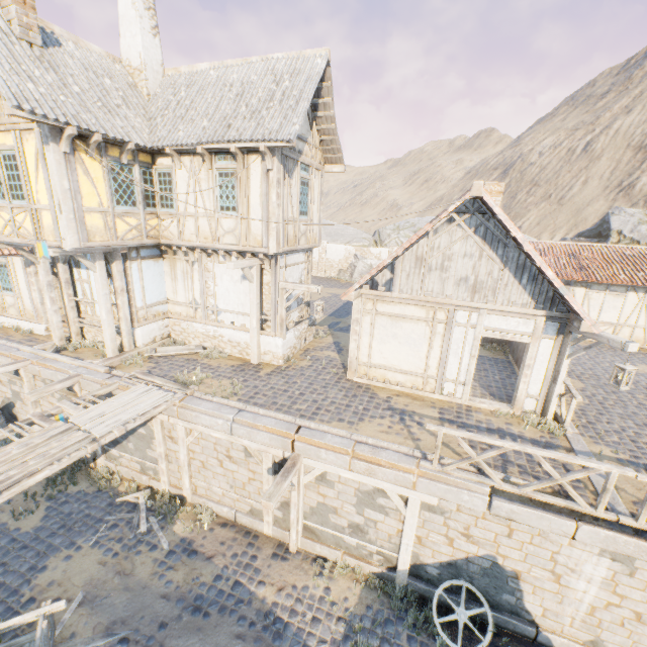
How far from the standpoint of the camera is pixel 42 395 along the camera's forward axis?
9125 millimetres

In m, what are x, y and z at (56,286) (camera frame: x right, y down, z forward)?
(-11.13, -1.54, 13.47)

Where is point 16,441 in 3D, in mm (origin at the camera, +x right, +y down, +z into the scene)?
(-6509, 2499, 6863)

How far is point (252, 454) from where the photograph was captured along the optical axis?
8.38 m

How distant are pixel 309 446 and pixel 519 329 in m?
6.32

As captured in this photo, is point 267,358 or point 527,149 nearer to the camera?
point 267,358

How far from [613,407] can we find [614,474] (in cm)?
574

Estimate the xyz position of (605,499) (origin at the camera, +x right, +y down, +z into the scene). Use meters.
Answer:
(5.09, 3.19, 5.85)

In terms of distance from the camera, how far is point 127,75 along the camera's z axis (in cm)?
1123

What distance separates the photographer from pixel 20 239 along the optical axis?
9.31 meters

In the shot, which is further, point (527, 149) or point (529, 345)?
point (527, 149)

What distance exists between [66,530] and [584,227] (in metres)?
53.7

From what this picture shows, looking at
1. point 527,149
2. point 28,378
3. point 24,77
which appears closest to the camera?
point 24,77

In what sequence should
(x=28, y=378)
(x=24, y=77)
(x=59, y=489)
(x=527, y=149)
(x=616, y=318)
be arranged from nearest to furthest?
1. (x=24, y=77)
2. (x=59, y=489)
3. (x=28, y=378)
4. (x=616, y=318)
5. (x=527, y=149)

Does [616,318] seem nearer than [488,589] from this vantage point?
No

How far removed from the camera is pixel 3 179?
8898mm

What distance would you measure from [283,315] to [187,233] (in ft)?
14.2

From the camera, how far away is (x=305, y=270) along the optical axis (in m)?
13.2

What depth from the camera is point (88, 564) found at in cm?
798

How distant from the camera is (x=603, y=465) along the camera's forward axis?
5703mm

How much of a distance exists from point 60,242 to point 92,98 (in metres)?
4.19

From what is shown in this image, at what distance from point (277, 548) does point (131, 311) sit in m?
9.05

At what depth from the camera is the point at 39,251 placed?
8.27 metres
